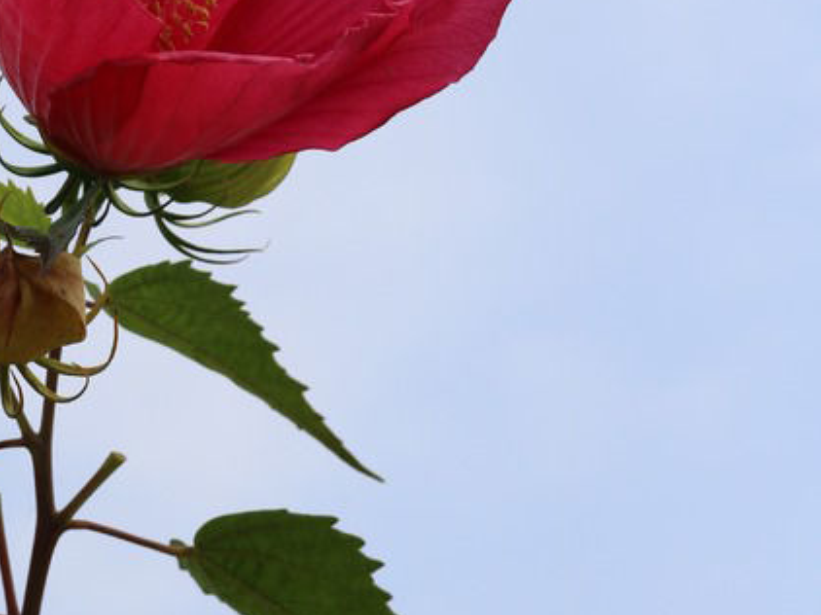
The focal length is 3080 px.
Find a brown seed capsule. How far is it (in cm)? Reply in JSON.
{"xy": [18, 306], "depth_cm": 64.9}
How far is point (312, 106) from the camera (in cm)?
66.5
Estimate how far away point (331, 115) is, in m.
0.66
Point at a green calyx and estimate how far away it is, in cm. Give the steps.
Location: (218, 181)
Endpoints: (129, 185), (290, 172)
Apparent span = sqrt((290 - 129)^2 + (185 - 172)^2) = 162 px
Actual span ≈ 3.6 cm
Depth = focal length * actual span / apparent span = 3080 * 3.6 / 162 = 68.4 cm
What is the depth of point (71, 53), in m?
0.64
